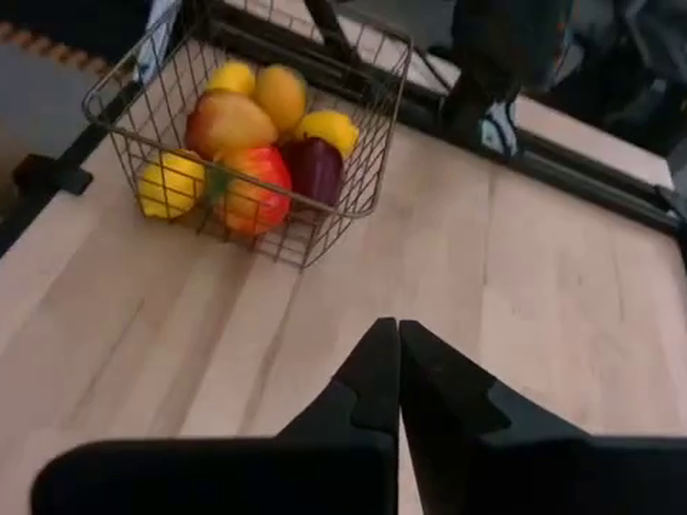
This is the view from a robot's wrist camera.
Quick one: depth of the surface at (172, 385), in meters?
Roughly 0.356 meters.

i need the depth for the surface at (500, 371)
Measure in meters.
Roughly 0.451 meters from the viewpoint.

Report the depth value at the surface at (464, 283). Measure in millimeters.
496 millimeters from the camera.

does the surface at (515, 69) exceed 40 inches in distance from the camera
No

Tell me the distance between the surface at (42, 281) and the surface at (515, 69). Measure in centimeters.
It's about 49.5 centimeters.

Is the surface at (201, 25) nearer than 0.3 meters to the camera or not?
No

